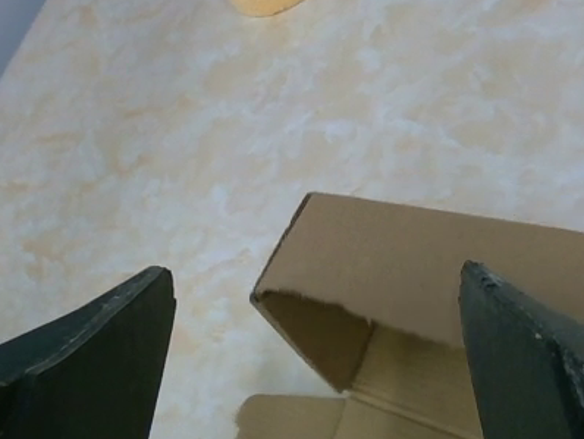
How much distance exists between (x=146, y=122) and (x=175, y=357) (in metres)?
0.210

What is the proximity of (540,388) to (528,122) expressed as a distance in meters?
0.237

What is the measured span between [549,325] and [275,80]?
1.125ft

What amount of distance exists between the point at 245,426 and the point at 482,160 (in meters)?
0.185

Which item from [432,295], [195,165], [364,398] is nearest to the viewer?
[432,295]

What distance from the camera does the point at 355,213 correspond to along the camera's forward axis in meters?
0.208

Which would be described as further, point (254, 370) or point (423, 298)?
point (254, 370)

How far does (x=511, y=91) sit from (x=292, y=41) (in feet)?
0.579

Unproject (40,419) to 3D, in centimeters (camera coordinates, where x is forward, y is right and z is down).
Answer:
(8.1, -3.5, 2.8)

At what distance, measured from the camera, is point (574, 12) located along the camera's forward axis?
1.045 feet

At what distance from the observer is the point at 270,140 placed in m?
0.386

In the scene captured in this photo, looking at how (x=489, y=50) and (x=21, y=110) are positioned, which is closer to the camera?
(x=489, y=50)

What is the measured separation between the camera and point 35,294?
42.4 centimetres

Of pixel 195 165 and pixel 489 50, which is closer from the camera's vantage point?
pixel 489 50

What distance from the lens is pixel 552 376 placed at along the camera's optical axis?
0.088 metres

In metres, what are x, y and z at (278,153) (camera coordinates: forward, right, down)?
(0.376, -0.009, -0.043)

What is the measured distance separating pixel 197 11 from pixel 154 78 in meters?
0.076

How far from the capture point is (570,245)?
0.545ft

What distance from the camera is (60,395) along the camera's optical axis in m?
0.087

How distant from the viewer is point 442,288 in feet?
0.564

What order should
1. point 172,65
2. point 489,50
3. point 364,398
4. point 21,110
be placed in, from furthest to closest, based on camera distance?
point 21,110 > point 172,65 > point 489,50 > point 364,398

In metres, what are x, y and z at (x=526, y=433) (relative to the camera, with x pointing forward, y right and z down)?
(0.100, 0.041, 0.038)

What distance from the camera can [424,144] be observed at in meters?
0.325
